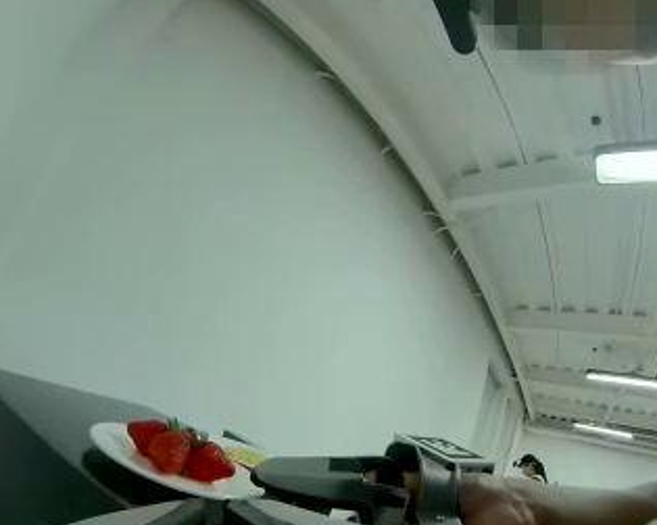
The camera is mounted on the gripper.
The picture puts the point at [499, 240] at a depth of 253 centimeters.
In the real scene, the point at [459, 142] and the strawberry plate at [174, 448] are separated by 222 centimeters, point to point.
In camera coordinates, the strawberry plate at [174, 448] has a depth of 17 centimeters.
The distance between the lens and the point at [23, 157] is 58 centimeters.
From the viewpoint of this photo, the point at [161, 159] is 90 centimeters away.
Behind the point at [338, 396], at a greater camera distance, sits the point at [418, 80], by 37 centimeters.
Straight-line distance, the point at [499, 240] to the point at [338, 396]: 188 centimeters.
